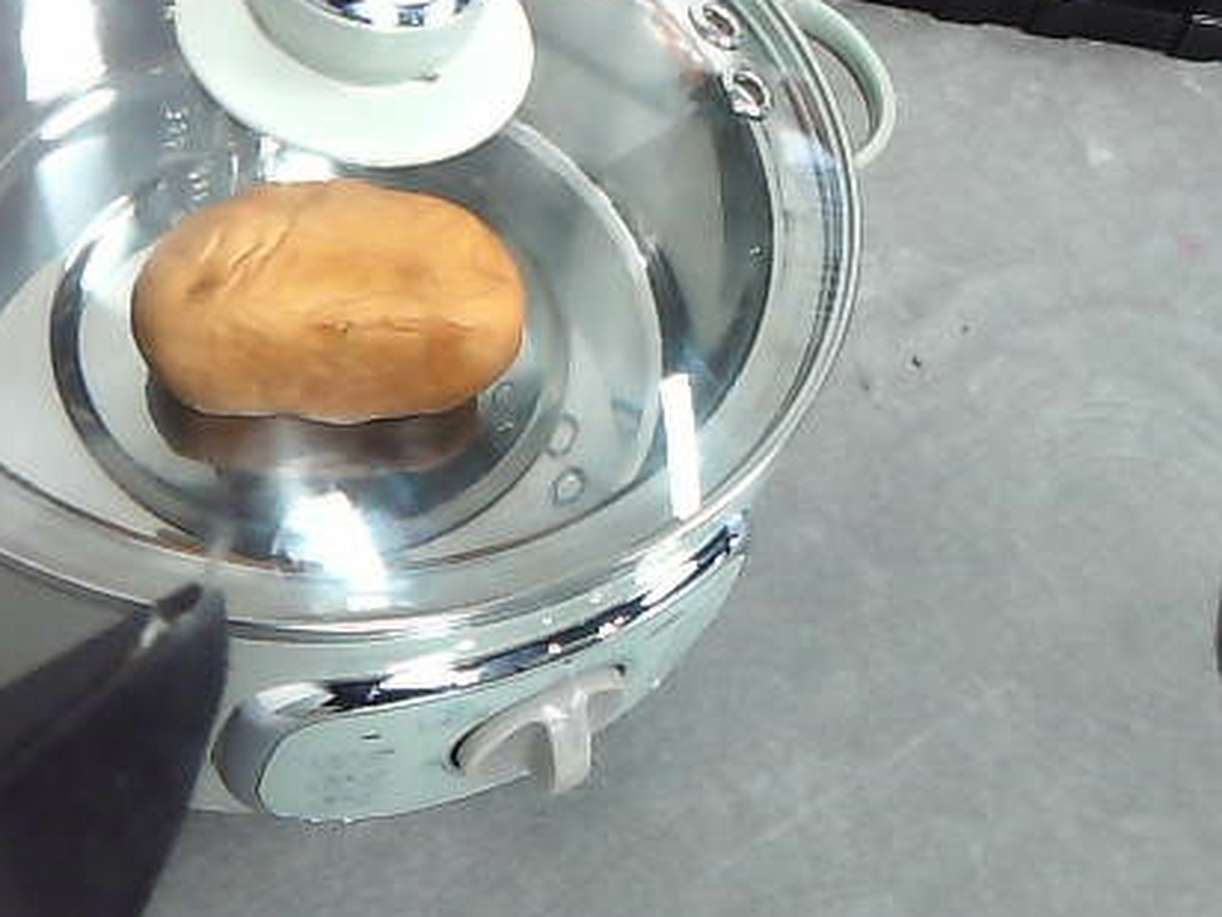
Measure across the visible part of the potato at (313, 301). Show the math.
Real size ≈ 9.2 cm
Opposite edges: (134, 301), (523, 301)
Size in pixels = 523 - 134 = 389 px
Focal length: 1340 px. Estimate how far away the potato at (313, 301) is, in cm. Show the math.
Depth = focal length × real size / size in pixels = 1340 × 9.2 / 389 = 31.7 cm
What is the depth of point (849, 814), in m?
0.393
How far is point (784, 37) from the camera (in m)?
0.363
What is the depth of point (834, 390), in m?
0.477
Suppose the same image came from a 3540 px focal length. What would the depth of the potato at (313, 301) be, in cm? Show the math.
Depth = focal length × real size / size in pixels = 3540 × 9.2 / 389 = 83.7 cm
